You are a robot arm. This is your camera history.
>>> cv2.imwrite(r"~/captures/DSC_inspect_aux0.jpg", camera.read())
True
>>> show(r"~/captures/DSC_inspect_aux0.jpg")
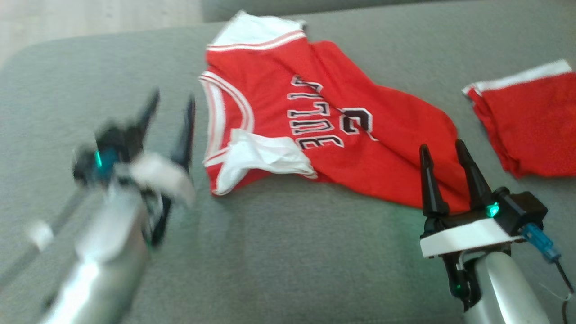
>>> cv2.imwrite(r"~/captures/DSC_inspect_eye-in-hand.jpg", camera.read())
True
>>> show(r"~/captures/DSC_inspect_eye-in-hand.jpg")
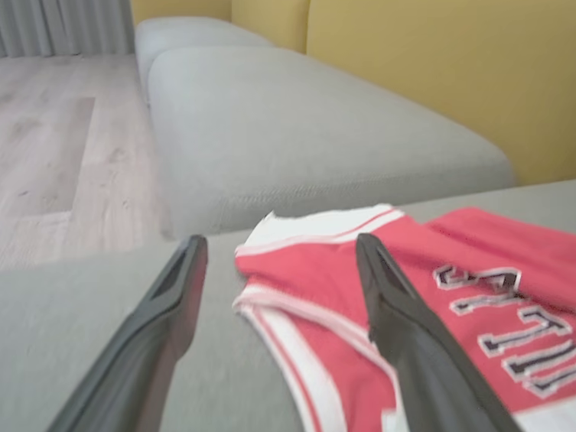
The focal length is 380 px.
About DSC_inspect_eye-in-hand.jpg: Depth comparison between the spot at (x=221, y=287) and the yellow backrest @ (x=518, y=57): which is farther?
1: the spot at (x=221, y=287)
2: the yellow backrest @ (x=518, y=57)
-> 2
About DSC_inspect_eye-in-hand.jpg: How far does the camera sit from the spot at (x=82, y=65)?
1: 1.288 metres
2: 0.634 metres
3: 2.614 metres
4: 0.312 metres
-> 3
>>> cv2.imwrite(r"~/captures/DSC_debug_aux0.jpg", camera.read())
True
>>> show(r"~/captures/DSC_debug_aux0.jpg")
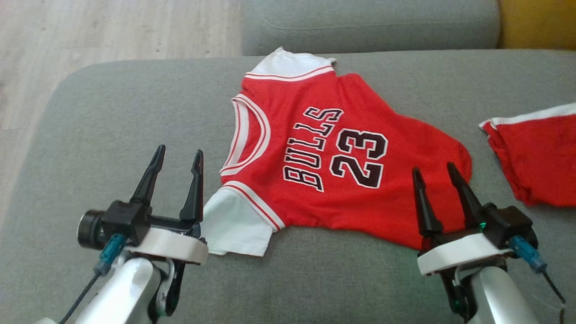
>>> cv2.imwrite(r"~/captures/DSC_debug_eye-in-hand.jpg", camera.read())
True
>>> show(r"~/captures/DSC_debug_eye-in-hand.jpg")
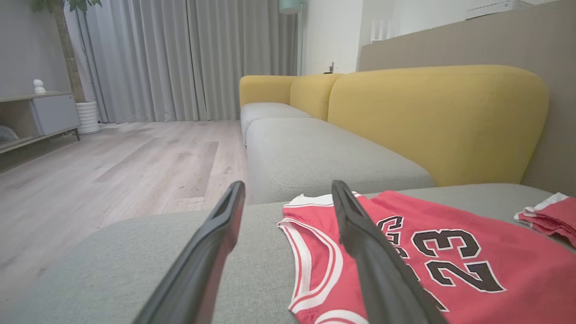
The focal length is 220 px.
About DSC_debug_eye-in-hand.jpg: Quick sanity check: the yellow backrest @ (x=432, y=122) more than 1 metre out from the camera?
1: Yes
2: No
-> 2
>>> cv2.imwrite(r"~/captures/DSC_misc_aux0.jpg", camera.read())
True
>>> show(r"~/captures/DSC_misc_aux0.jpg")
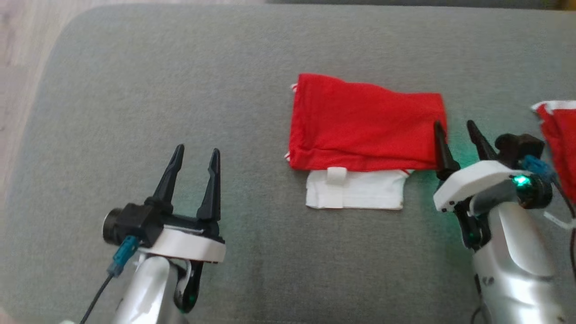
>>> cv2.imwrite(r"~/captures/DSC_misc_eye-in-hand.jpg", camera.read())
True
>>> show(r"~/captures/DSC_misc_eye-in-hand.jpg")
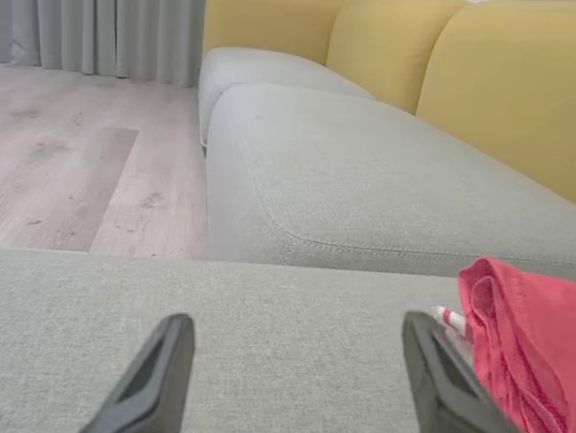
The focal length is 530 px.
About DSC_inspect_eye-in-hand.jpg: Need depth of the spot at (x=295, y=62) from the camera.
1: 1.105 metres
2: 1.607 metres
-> 1
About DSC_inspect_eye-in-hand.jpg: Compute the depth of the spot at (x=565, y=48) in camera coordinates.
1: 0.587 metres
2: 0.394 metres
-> 1
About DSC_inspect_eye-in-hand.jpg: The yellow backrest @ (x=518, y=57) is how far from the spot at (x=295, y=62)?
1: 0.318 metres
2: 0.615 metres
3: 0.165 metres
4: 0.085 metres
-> 2
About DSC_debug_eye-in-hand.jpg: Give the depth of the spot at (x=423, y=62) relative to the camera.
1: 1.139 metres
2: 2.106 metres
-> 1
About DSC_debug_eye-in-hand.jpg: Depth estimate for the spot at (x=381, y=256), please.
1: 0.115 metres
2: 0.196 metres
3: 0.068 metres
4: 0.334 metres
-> 3
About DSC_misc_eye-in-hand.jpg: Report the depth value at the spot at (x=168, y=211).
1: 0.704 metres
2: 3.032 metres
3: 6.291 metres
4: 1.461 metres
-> 4
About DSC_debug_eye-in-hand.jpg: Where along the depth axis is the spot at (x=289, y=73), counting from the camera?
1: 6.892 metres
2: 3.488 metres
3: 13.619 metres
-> 2
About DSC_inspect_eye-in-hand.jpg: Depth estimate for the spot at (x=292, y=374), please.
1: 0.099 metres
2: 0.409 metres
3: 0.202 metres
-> 3
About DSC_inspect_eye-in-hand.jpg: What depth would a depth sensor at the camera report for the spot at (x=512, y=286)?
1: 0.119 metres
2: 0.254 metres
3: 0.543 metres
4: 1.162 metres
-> 2
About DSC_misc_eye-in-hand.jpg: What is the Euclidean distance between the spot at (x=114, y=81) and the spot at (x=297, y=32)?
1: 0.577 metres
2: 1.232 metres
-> 2
